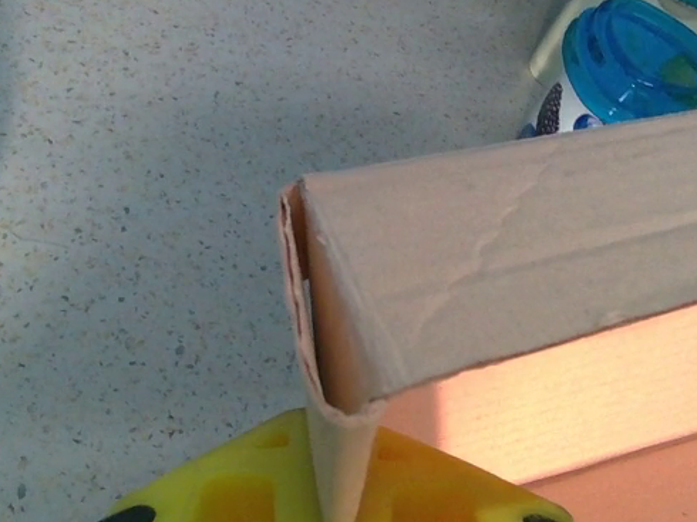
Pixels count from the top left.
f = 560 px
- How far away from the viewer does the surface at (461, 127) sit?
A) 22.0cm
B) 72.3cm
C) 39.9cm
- C)
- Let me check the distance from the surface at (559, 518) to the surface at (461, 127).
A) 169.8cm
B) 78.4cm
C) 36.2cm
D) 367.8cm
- C)
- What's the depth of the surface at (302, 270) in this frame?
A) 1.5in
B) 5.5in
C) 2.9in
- C)
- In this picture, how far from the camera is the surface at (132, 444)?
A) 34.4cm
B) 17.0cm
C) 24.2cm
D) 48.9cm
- C)
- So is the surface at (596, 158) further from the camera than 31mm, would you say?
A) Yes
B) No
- A)
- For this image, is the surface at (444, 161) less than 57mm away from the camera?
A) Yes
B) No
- B)
